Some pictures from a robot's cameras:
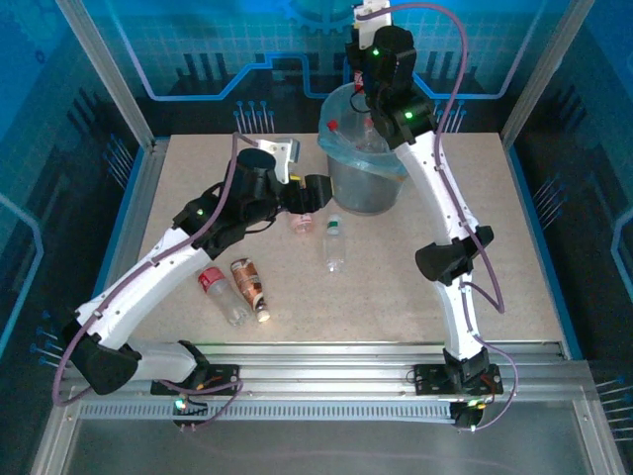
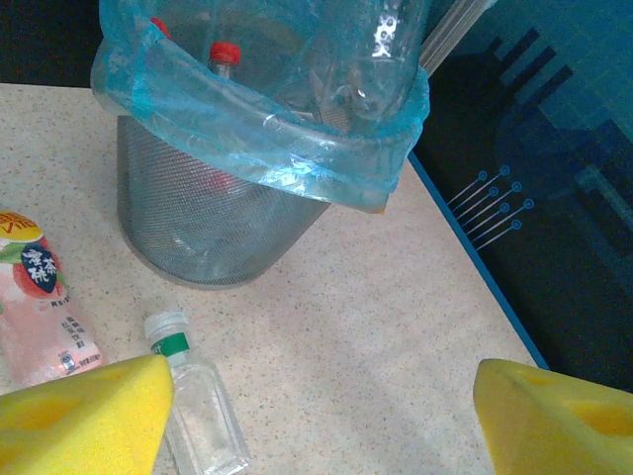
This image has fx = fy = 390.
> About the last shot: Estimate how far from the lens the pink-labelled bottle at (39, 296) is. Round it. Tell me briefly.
The camera is 32cm from the pink-labelled bottle at (39, 296).
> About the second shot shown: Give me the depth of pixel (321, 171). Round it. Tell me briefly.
24cm, roughly.
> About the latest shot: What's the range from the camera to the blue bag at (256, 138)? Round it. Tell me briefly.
The camera is 22cm from the blue bag at (256, 138).
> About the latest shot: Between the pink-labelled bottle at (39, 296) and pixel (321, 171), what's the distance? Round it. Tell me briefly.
That's roughly 27cm.
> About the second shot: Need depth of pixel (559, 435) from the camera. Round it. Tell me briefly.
About 6cm.
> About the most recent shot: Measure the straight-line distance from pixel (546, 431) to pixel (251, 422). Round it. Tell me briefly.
39cm
